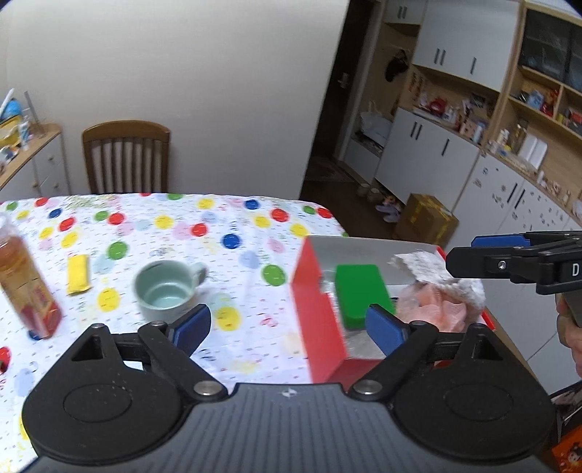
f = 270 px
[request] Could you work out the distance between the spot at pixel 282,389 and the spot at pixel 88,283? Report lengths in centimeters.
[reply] Around 43 cm
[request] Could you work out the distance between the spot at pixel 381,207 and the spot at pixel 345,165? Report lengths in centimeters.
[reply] Around 89 cm
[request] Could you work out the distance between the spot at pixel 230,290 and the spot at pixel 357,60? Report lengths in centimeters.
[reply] Around 300 cm
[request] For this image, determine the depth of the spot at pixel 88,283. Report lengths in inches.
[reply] Around 14 in
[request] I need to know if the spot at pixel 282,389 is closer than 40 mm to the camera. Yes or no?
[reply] No
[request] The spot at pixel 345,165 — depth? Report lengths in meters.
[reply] Around 3.00 m
